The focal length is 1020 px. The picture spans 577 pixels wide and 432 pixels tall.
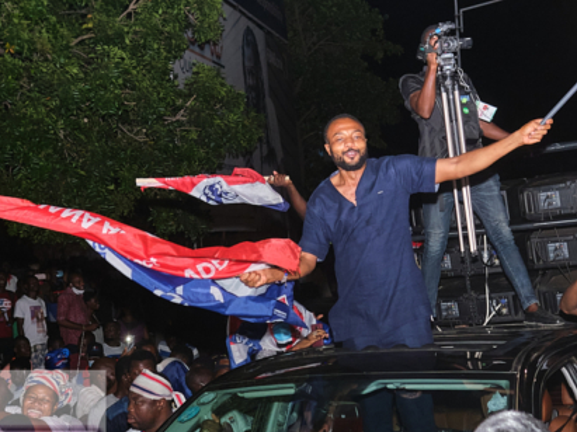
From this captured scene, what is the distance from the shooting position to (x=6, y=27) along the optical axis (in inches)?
363

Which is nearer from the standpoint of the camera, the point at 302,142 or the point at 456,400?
the point at 456,400

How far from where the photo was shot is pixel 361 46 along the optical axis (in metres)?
28.9

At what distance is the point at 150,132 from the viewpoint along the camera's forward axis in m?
10.4

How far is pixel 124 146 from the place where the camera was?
33.0 ft

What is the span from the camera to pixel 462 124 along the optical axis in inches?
268

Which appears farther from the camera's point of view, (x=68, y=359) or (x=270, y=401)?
(x=68, y=359)

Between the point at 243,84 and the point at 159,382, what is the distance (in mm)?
14875

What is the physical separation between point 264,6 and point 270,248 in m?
19.1

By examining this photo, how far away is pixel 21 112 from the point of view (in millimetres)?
9464

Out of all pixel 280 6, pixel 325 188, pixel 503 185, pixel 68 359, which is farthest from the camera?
pixel 280 6

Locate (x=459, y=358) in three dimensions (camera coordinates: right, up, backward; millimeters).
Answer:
(685, -569, -4079)

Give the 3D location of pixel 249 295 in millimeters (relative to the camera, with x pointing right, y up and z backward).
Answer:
(-207, -418, -5382)

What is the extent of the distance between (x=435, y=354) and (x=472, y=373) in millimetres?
323

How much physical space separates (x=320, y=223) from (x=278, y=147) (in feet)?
57.6

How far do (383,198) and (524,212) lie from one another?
11.9 feet

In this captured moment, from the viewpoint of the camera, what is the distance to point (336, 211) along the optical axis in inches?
199

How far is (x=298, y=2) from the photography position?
28.7 metres

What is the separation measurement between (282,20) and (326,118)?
13.0ft

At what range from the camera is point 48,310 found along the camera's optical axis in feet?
49.0

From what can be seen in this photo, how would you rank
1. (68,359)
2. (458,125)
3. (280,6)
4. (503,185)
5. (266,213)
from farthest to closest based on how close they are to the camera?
(280,6) → (266,213) → (68,359) → (503,185) → (458,125)

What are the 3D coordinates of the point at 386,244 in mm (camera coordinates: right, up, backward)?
(475, -138, -4925)

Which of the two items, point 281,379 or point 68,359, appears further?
point 68,359
